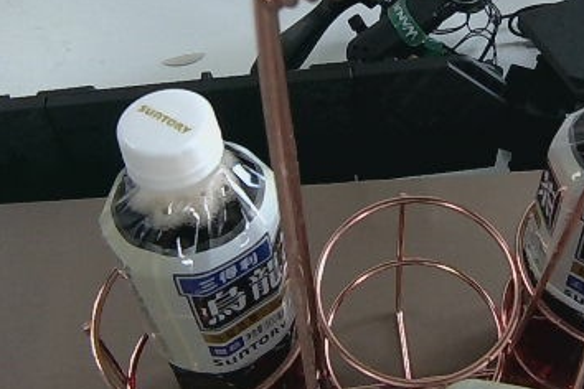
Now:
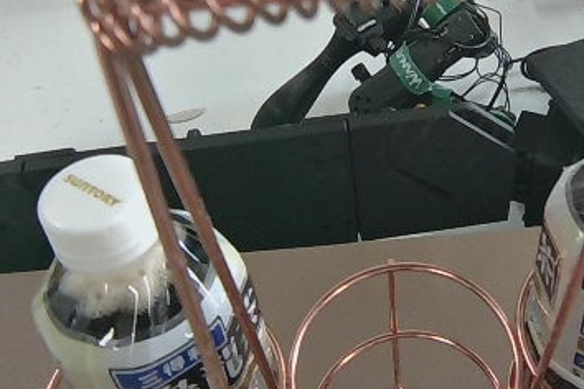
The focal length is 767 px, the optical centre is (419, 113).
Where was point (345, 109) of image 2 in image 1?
[343, 58]
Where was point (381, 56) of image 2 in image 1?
[378, 9]
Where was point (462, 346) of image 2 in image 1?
[461, 273]
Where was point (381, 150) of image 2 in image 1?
[383, 97]
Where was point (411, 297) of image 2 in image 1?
[410, 232]
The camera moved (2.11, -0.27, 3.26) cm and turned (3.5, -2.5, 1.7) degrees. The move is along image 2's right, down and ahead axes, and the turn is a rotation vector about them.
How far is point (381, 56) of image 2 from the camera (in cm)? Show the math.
In image 1: (378, 9)
Lens distortion: small
With the camera's turn undone = (378, 9) rotated by (-3.5, 2.5, -1.7) degrees = (409, 57)
Disparity in x = 409 − 381 = 28 px
Pixels from centre = 409 − 419 = -10 px
Depth = (focal length × move right − pixels from centre × move ahead) / disparity = (767 × 2.11 − (-10) × 3.26) / 28 = (1618.37 − (-32.6)) / 28 = 1650.97 / 28 = 59.0 cm
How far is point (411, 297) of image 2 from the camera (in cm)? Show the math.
In image 1: (410, 232)
Lens distortion: small
With the camera's turn undone = (410, 232) rotated by (-3.5, 2.5, -1.7) degrees = (448, 280)
Disparity in x = 448 − 411 = 37 px
Pixels from centre = 448 − 419 = 29 px
Depth = (focal length × move right − pixels from centre × move ahead) / disparity = (767 × 2.11 − 29 × 3.26) / 37 = (1618.37 − 94.54) / 37 = 1523.83 / 37 = 41.2 cm
